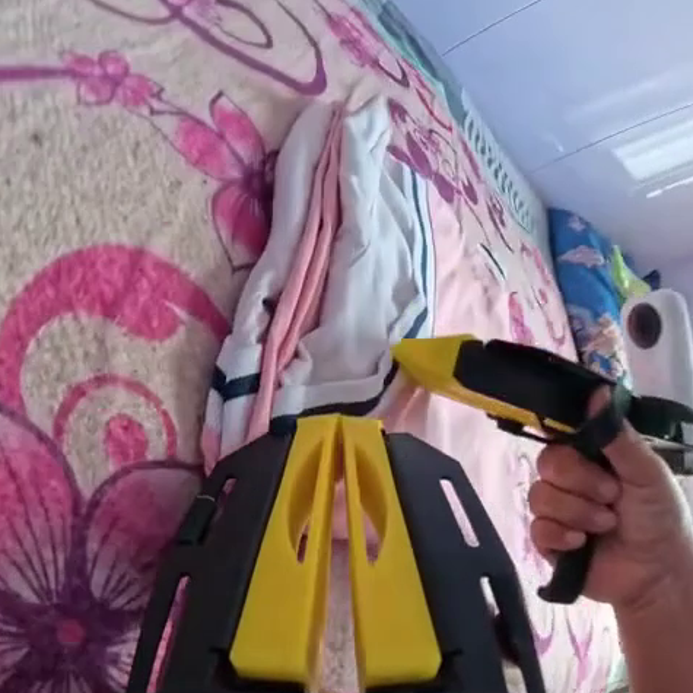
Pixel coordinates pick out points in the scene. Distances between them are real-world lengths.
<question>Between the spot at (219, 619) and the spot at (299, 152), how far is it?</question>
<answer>30.1 centimeters</answer>
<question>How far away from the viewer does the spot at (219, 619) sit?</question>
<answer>6.0 centimeters</answer>
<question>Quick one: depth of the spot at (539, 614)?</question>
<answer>37.5 centimeters</answer>
